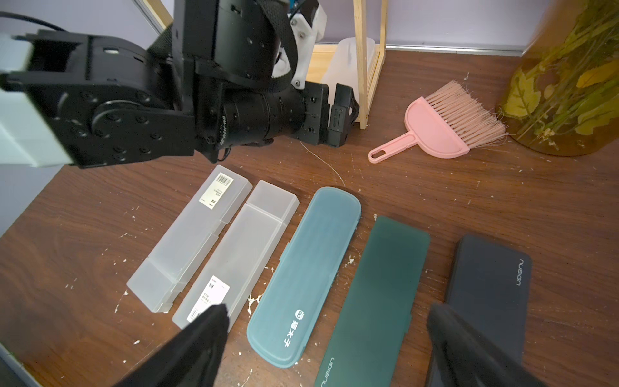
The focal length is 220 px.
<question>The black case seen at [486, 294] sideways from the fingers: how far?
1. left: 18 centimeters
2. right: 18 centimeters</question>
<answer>2</answer>
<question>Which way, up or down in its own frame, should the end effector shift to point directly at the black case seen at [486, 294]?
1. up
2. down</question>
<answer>2</answer>
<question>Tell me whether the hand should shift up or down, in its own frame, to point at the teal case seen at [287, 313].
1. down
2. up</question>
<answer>1</answer>
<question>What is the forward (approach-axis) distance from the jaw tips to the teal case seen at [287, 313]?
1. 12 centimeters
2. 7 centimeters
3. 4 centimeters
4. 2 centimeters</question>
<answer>1</answer>
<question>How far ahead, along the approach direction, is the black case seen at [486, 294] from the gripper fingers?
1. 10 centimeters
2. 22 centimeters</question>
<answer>1</answer>
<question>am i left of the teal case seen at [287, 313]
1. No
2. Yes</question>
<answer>1</answer>
